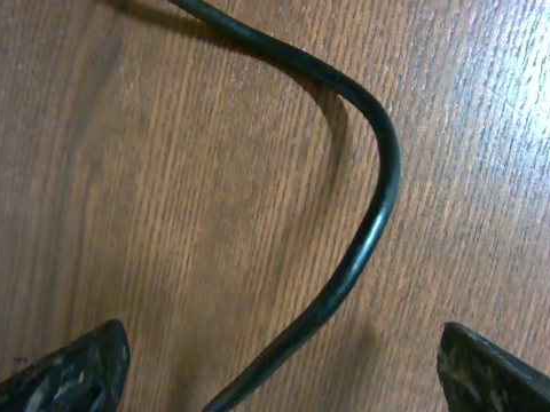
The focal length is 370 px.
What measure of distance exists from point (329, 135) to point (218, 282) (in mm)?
65

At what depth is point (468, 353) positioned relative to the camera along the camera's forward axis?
7.8cm

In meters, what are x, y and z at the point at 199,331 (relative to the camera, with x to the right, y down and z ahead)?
(-0.027, 0.046, 0.136)

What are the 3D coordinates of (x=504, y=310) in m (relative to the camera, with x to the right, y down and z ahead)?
(0.074, 0.034, 0.116)

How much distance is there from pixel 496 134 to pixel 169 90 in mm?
113

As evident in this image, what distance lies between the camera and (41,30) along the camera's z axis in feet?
0.479

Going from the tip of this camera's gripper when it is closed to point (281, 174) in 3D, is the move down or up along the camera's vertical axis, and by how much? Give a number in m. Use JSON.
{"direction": "up", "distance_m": 0.046}

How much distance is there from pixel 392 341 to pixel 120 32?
0.147 meters

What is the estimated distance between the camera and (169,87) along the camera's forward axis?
0.446ft

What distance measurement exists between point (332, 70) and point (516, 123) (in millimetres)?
60

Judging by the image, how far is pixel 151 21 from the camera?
13.6 cm

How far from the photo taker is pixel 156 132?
137mm

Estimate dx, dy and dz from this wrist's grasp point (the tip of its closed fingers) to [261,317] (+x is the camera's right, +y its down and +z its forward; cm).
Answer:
(-0.7, 0.5, 3.6)

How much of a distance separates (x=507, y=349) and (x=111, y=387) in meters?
0.117

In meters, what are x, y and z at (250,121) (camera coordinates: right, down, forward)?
(-0.009, -0.030, 0.131)

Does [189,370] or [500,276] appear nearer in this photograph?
[500,276]

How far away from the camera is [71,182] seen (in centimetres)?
14.5

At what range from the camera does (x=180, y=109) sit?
135 mm

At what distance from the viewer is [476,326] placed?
118 millimetres

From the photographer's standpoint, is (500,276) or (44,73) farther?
(44,73)

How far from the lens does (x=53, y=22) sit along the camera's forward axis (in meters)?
0.145

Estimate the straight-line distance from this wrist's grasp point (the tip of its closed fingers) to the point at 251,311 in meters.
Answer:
0.039

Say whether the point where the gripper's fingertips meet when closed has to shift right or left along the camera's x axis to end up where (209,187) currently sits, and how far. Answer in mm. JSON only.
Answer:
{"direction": "left", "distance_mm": 26}

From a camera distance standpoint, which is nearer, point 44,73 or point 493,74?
point 493,74

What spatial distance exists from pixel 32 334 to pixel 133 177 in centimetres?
7.7
